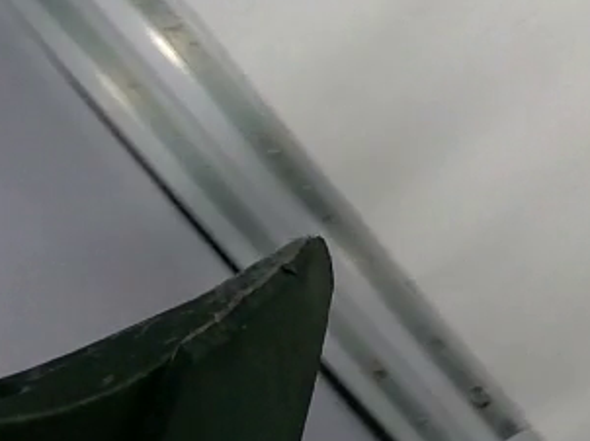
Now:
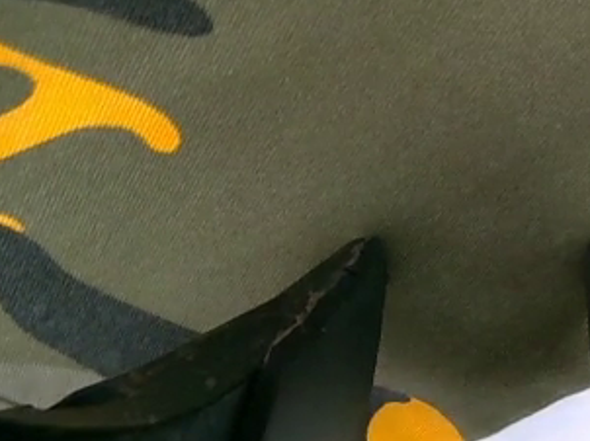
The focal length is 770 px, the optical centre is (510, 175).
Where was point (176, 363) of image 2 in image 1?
on the gripper
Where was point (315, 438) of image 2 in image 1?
on the gripper
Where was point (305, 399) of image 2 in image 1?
on the gripper
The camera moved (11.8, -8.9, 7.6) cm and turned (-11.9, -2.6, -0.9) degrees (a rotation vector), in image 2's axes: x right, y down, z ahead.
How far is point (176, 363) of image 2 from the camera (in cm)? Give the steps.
In image 1: it moves with the camera, so can't triangulate
Depth by eye ~ 8.7 cm
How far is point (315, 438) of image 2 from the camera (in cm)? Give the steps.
In image 1: it moves with the camera, so can't triangulate
Depth by eye ~ 10.3 cm
